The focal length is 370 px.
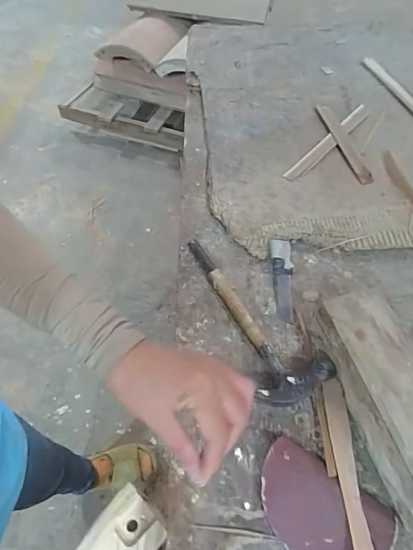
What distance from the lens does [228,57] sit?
2.575ft

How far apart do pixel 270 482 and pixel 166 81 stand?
1.818m

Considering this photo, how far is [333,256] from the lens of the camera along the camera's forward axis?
49.5cm

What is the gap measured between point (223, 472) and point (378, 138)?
550 millimetres

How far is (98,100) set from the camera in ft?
6.342

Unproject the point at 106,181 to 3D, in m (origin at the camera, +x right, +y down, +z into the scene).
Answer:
(-0.476, -0.445, 1.775)

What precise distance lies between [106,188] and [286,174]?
133.2cm

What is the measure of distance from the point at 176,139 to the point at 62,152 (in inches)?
23.90

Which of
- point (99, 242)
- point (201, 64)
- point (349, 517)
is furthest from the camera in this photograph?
point (99, 242)

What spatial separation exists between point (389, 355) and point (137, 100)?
190.2 cm

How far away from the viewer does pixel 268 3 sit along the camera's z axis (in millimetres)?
1937

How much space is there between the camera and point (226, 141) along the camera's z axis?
627mm

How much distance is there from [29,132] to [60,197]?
23.45 inches

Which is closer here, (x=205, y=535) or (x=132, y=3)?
(x=205, y=535)

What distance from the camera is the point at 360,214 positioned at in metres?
0.524

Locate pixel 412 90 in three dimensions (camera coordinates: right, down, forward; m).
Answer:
(0.368, -0.331, 0.667)

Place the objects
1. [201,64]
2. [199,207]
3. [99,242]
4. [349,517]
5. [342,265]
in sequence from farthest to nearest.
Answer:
1. [99,242]
2. [201,64]
3. [199,207]
4. [342,265]
5. [349,517]

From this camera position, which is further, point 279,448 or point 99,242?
point 99,242

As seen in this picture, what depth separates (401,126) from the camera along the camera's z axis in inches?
24.25

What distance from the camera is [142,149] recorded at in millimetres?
1898

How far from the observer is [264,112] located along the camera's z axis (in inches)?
25.98

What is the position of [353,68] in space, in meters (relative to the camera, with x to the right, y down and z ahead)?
(0.291, -0.410, 0.738)

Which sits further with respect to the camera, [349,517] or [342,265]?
[342,265]
